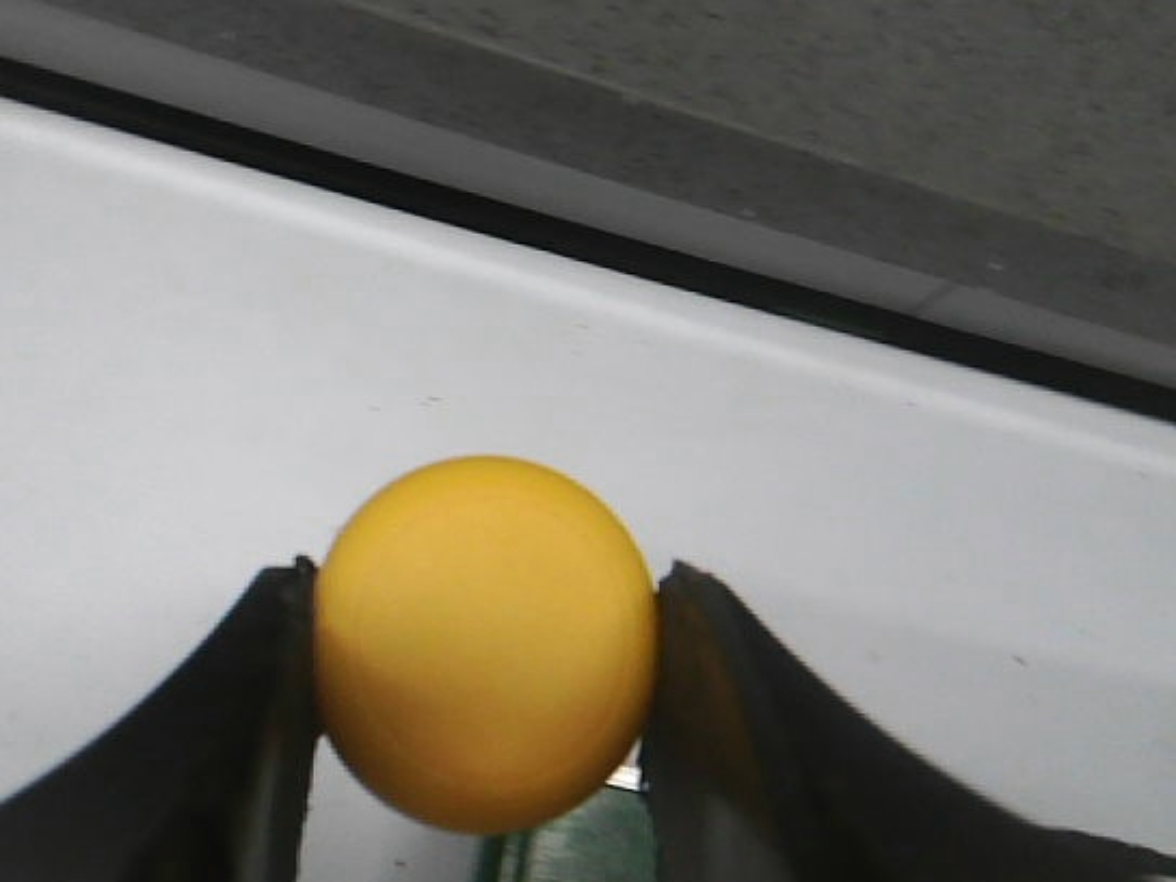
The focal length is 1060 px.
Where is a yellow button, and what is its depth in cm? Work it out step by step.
Location: (487, 610)
Endpoints: (485, 457), (485, 831)
Span in pixels = 831 - 457 = 374 px
Real span ≈ 3.9 cm
Depth = focal length * real span / span in pixels = 1060 * 3.9 / 374 = 11.1 cm
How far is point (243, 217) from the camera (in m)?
0.362
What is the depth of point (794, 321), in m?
0.395
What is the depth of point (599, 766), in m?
0.110
